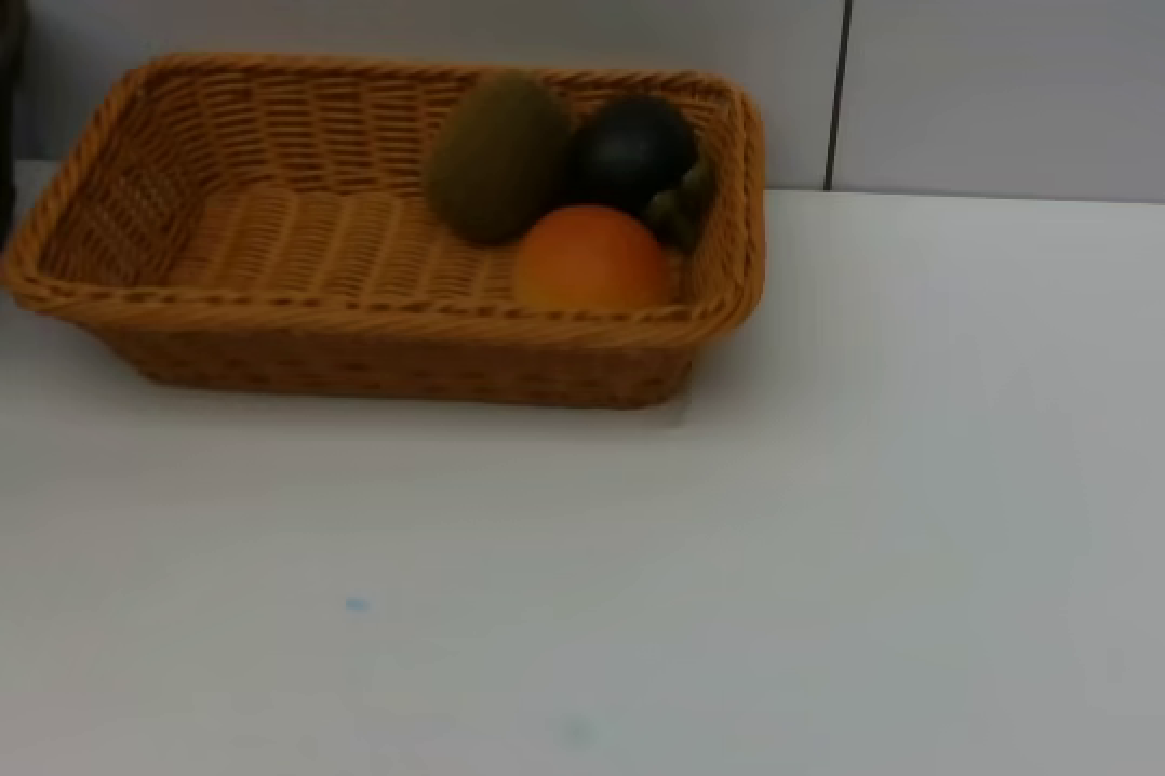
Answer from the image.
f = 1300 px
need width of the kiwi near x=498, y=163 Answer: 6.6 centimetres.
